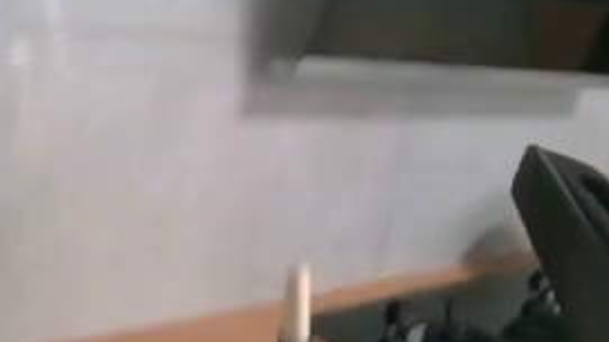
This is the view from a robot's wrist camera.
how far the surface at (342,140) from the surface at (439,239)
318mm
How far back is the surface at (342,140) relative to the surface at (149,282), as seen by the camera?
175mm
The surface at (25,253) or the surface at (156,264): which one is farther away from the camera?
The surface at (156,264)
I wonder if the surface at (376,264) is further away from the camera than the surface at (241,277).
Yes
